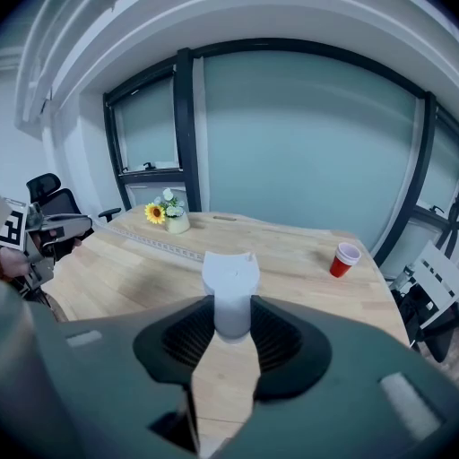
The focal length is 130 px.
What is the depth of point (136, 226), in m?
0.613
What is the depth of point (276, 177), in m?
0.840
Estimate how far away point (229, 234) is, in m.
0.562
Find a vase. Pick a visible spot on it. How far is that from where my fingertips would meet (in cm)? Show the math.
Where the fingertips would meet: at (225, 292), depth ≈ 10.7 cm
Vase: at (176, 225), depth ≈ 53.9 cm
Ahead = object depth - fingertip depth = 53.9 - 10.7 = 43.2 cm
Right of the fingertips ≈ -23.5 cm
Down from the fingertips ≈ -7.0 cm
Straight-line distance = sqrt(ahead^2 + right^2 + down^2) = sqrt(43.2^2 + (-23.5)^2 + (-7.0)^2) = 49.7 cm
